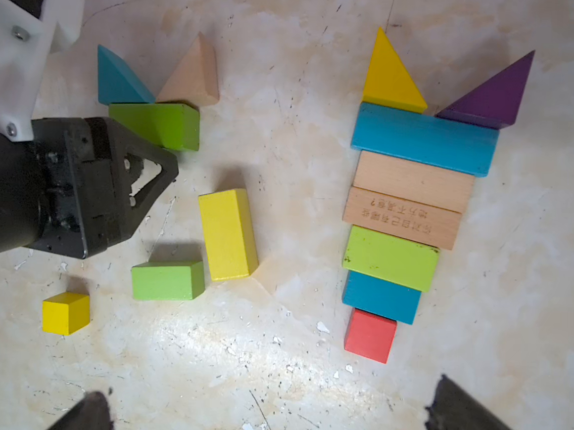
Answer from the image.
### Which side of the blue block seen at (x=443, y=143) would you tap to send it away from the middle of the picture, left or right?
left

### If the arm reached for the image centre instead of the blue block seen at (x=443, y=143), which way would it be off from the blue block seen at (x=443, y=143), right or left?
left

